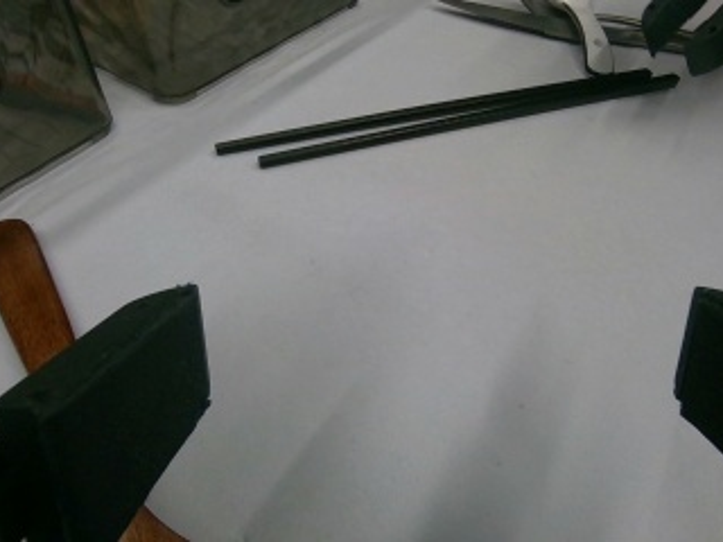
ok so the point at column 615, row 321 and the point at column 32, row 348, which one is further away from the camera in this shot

Farther: the point at column 615, row 321

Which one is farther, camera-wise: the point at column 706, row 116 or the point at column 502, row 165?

The point at column 706, row 116 is further.

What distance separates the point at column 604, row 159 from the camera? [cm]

About 21.8 cm from the camera.

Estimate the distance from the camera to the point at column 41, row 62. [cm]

That's 16.8 cm.

